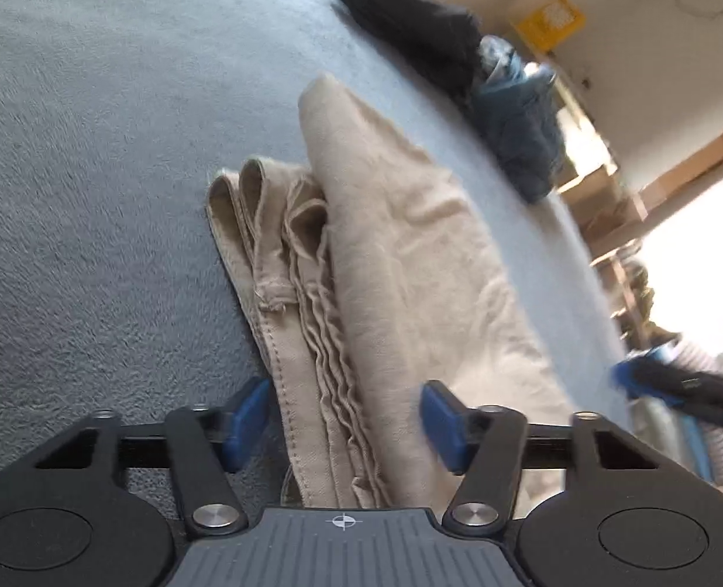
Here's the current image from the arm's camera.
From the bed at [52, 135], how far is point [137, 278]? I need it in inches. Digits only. 2.9
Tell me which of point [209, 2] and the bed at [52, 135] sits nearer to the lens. bed at [52, 135]
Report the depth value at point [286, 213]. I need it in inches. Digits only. 7.1
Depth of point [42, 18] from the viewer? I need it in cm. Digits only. 14.9
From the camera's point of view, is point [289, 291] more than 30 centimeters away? nope
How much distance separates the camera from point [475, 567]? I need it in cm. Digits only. 5.2
